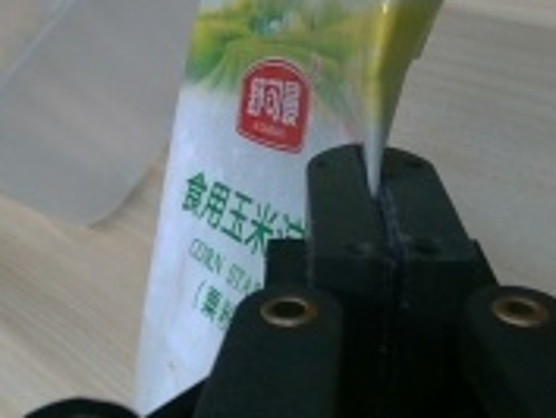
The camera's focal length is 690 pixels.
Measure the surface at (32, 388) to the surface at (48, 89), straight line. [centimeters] 12.2
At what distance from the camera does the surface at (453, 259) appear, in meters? 0.077
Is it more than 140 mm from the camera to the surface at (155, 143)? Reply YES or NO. YES
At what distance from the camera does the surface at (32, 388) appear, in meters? 0.279
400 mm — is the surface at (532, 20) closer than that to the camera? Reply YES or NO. YES
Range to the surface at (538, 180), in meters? 0.231
